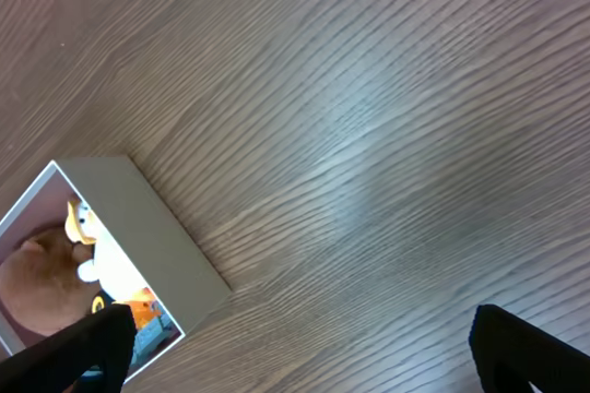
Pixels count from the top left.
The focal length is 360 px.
Query: Let me know the depth of the brown plush at [46, 296].
Result: ~356 millimetres.
Query: what sideways move puts the gripper in line with the brown plush at [46, 296]?
Result: Left 256 millimetres.
Query: tool tip to the white duck plush at [111, 269], distance please
Result: ~298 millimetres.
